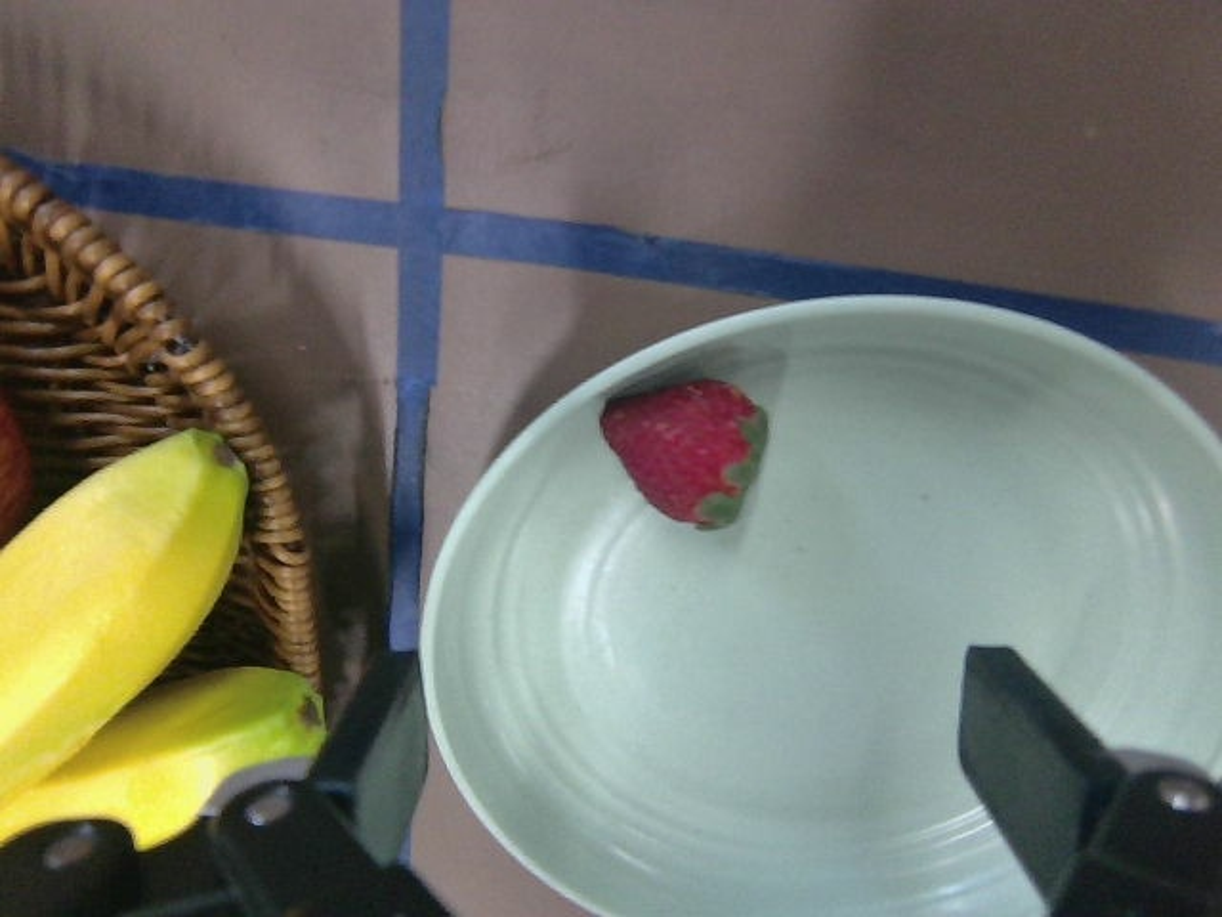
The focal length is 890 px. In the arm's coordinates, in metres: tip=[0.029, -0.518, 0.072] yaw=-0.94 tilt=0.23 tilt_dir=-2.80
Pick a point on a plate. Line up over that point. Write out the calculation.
Plate: at (694, 721)
Spot straight below the gripper: (695, 514)
Error right in the image ≈ -0.001 m
Error up in the image ≈ -0.065 m
Image right, in the arm's axes = (cos(yaw), sin(yaw)) = (cos(-0.94), sin(-0.94)) = (0.590, -0.808)
Image up, in the arm's axes = (-sin(yaw), cos(yaw)) = (0.808, 0.590)
Move = error right × image right + error up × image up = -0.001 × (0.590, -0.808) + (-0.065) × (0.808, 0.590) = (-0.053, -0.038) m
Goal = tip + move = (0.029, -0.518) + (-0.053, -0.038) = (-0.024, -0.556) m
Length of the move = √((-0.053)² + (-0.038)²) = 0.065 m
Lined up before the move (within 0.02 m)? 0.065 ≥ 0.02, so no
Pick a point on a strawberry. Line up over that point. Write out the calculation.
Strawberry: at (690, 440)
Spot straight below the gripper: (695, 514)
Error right in the image ≈ -0.002 m
Error up in the image ≈ 0.028 m
Image right, in the arm's axes = (cos(yaw), sin(yaw)) = (cos(-0.94), sin(-0.94)) = (0.590, -0.808)
Image up, in the arm's axes = (-sin(yaw), cos(yaw)) = (0.808, 0.590)
Move = error right × image right + error up × image up = -0.002 × (0.590, -0.808) + 0.028 × (0.808, 0.590) = (0.021, 0.018) m
Goal = tip + move = (0.029, -0.518) + (0.021, 0.018) = (0.050, -0.500) m
Length of the move = √(0.021² + 0.018²) = 0.028 m
Lined up before the move (within 0.02 m)? 0.028 ≥ 0.02, so no
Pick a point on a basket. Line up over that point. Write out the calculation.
Basket: at (104, 371)
Spot straight below the gripper: (695, 514)
Error right in the image ≈ -0.137 m
Error up in the image ≈ 0.037 m
Image right, in the arm's axes = (cos(yaw), sin(yaw)) = (cos(-0.94), sin(-0.94)) = (0.590, -0.808)
Image up, in the arm's axes = (-sin(yaw), cos(yaw)) = (0.808, 0.590)
Move = error right × image right + error up × image up = -0.137 × (0.590, -0.808) + 0.037 × (0.808, 0.590) = (-0.051, 0.133) m
Goal = tip + move = (0.029, -0.518) + (-0.051, 0.133) = (-0.022, -0.385) m
Length of the move = √((-0.051)² + 0.133²) = 0.142 m
Lined up before the move (within 0.02 m)? 0.142 ≥ 0.02, so no
